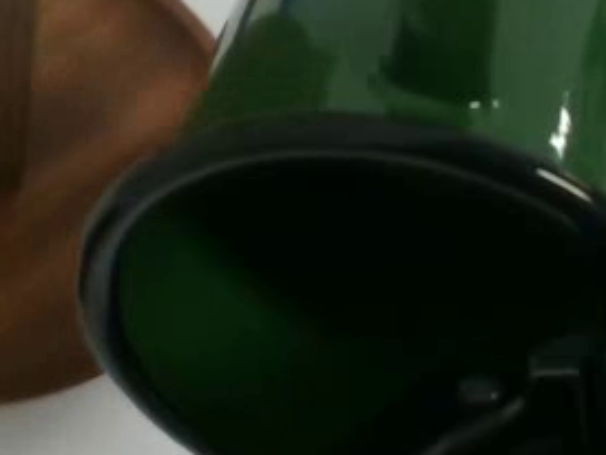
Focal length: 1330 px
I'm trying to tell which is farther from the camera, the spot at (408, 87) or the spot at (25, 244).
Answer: the spot at (25, 244)
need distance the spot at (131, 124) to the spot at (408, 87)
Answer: about 25.2cm
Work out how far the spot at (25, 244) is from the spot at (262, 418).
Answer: about 17.6cm
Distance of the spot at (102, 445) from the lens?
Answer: about 36.8cm
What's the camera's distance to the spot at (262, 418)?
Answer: about 21.7cm
